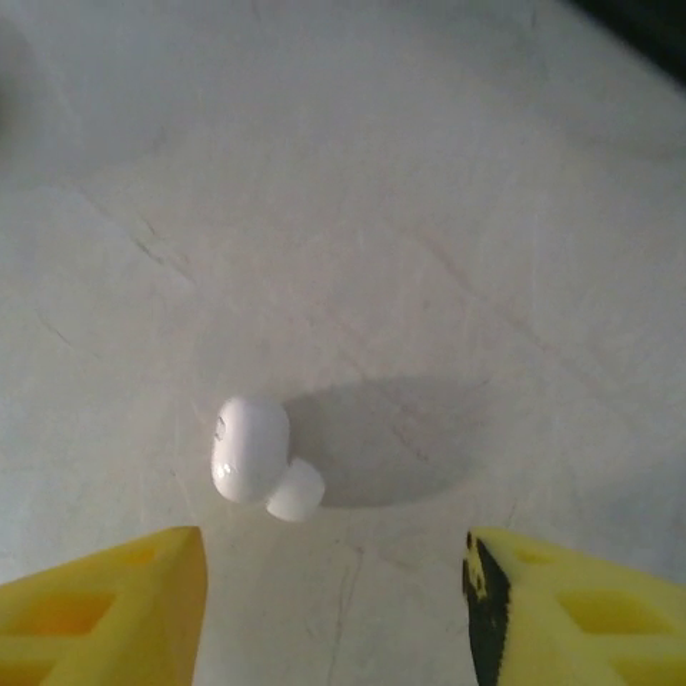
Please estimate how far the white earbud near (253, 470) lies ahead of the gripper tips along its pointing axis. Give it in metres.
roughly 0.023 m
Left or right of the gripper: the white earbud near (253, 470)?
left
